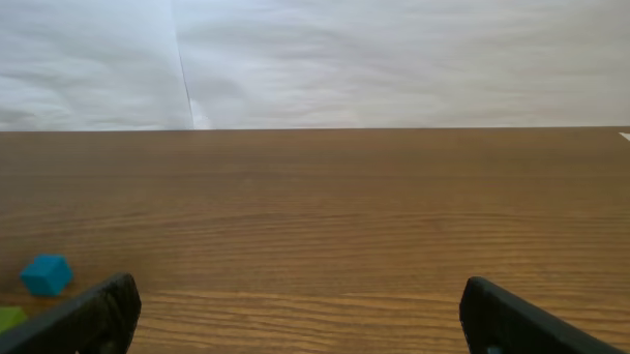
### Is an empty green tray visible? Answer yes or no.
no

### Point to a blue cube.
[47, 273]

